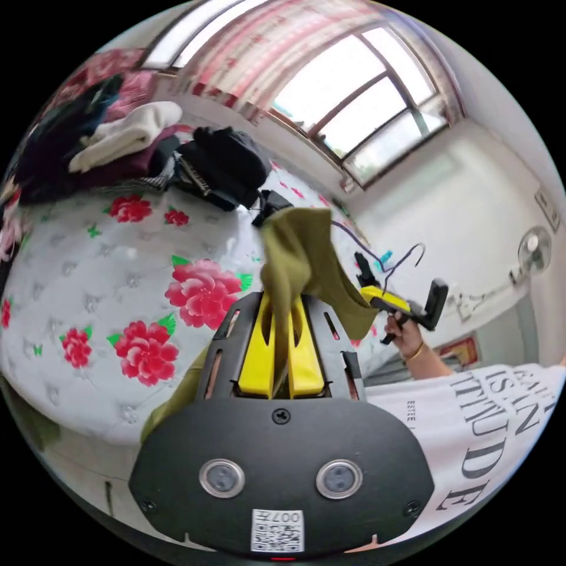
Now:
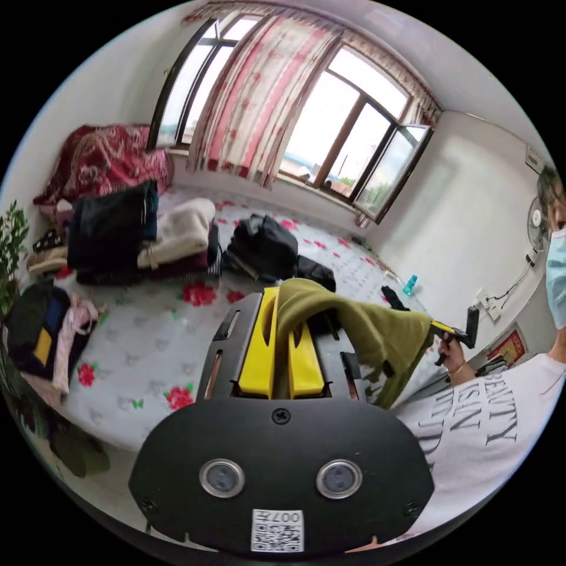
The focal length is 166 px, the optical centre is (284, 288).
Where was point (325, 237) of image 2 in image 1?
[305, 189]
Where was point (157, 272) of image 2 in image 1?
[87, 177]
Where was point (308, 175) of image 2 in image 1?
[302, 122]
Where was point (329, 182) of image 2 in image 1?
[323, 136]
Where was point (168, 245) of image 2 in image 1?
[107, 141]
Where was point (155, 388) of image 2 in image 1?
[53, 329]
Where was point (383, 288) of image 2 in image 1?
[356, 254]
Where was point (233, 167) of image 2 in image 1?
[221, 94]
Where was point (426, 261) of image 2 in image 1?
[405, 241]
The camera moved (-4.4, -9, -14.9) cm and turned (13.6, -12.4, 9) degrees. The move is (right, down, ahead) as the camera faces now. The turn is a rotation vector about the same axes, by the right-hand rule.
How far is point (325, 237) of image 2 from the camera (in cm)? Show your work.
Match in image 1: (305, 189)
Lens distortion: too large to triangulate
Estimated depth ≈ 160.0 cm
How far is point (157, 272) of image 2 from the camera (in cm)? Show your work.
Match in image 1: (87, 177)
Lens distortion: too large to triangulate
Estimated depth ≈ 47.3 cm
